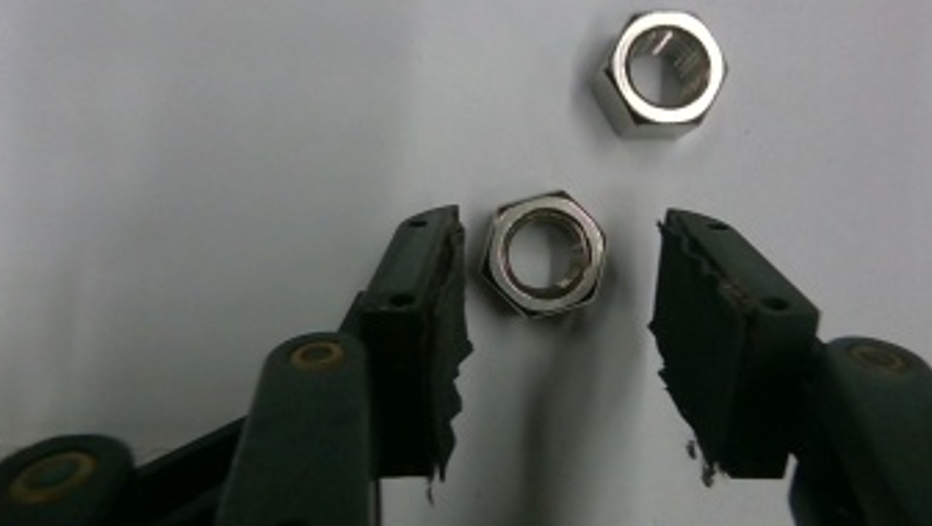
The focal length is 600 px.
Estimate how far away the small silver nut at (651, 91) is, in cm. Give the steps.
True size ≈ 2.4 cm
Endpoints: (621, 134), (699, 23)
Size in pixels = √((699 − 621)² + (134 − 23)²) = 136 px
Depth = focal length × true size ÷ size in pixels = 600 × 2.4 ÷ 136 = 10.6 cm
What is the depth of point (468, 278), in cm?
11.5
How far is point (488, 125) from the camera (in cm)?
11.5
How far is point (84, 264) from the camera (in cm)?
11.0
